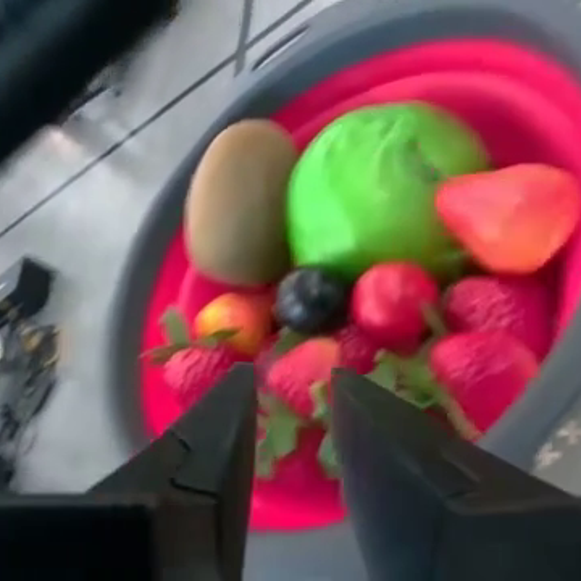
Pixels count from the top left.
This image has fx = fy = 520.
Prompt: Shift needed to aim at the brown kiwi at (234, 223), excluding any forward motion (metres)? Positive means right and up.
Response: (-0.015, +0.011)

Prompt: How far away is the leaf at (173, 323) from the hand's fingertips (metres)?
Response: 0.108

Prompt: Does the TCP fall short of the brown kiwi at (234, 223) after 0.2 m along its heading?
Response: no

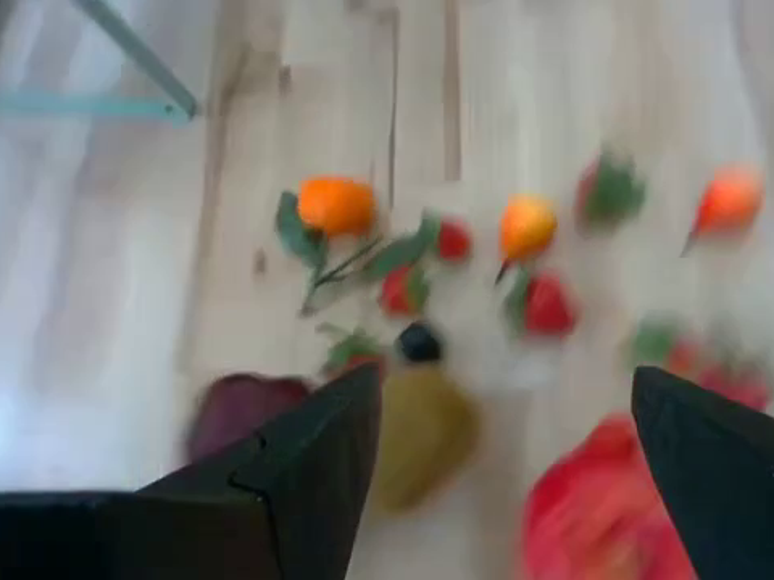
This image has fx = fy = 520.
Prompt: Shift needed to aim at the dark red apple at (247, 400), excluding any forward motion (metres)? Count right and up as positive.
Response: (-0.105, -0.067)

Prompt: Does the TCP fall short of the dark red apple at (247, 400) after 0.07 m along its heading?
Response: yes

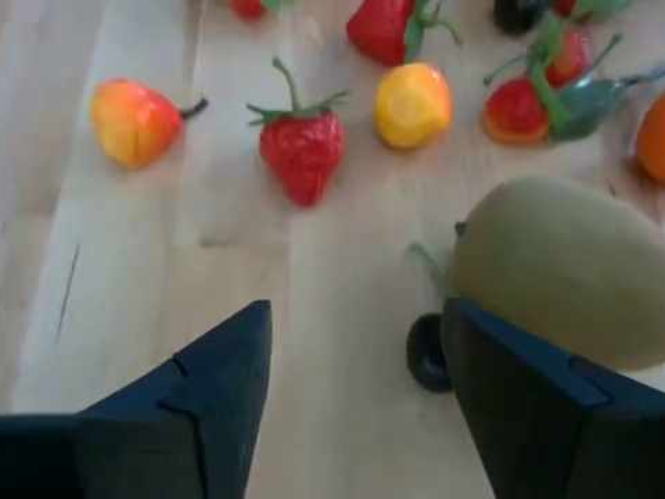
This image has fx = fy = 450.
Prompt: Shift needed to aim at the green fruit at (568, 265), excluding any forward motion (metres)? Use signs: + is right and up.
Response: (+0.057, +0.008)

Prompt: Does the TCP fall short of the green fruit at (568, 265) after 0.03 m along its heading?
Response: no

